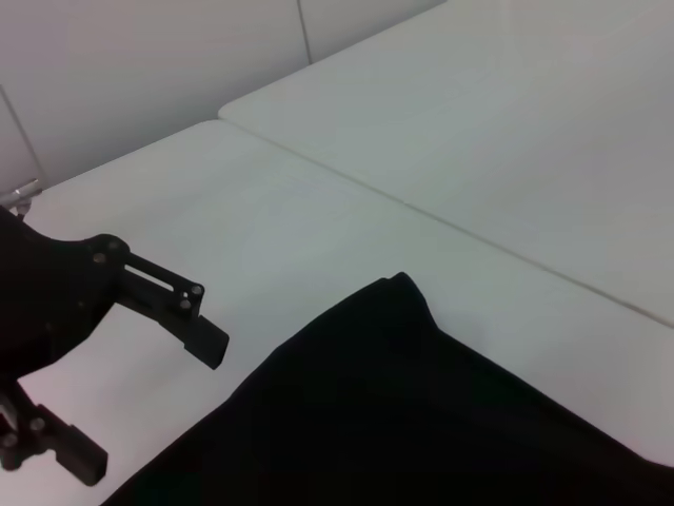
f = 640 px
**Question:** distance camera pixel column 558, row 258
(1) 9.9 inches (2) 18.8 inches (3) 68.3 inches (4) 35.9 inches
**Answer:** 2

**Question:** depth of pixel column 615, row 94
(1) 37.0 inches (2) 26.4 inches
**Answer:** 2

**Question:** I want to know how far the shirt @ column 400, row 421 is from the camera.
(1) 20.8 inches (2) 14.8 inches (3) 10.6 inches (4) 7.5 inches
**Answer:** 2

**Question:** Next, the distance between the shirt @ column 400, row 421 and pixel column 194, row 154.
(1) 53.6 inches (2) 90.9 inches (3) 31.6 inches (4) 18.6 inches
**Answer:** 4

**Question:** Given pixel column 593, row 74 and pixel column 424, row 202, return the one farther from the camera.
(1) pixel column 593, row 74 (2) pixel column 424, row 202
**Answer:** 1

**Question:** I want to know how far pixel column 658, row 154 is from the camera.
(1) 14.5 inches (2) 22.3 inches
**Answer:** 2

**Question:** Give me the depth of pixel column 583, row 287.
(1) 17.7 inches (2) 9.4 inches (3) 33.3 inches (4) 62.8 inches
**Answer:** 1

